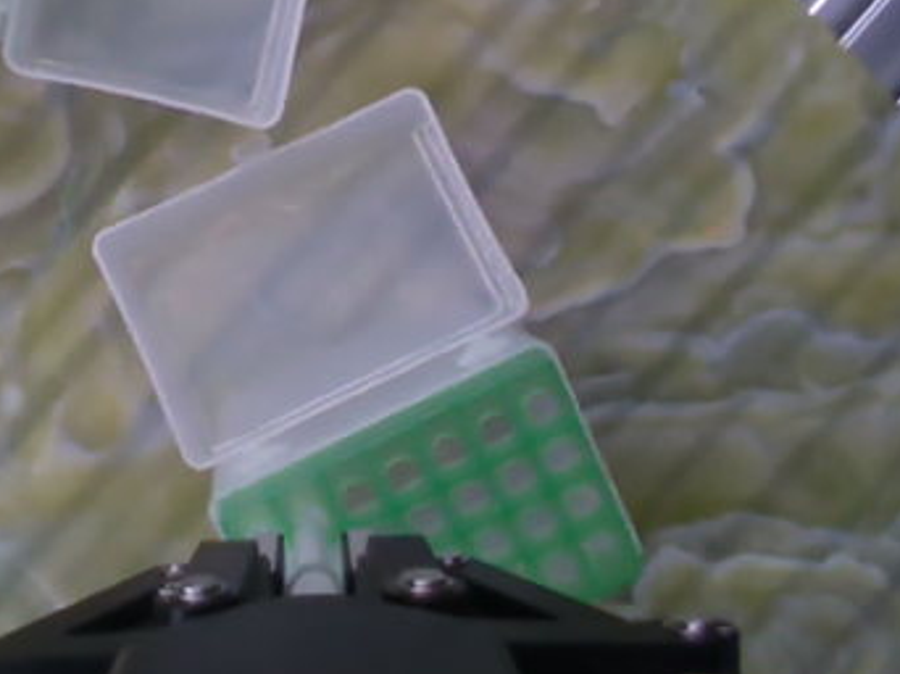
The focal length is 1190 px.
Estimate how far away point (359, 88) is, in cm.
50.6
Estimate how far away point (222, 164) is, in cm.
50.4
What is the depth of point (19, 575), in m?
0.516
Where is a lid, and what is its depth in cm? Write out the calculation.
Position in the image: (317, 272)
Edges: (144, 354), (472, 198)
Apparent span = sqrt((472 - 144)^2 + (354 - 198)^2) = 363 px
Real span: about 15.3 cm
Distance from the camera = focal length * real span / apparent span = 1190 * 15.3 / 363 = 50.2 cm
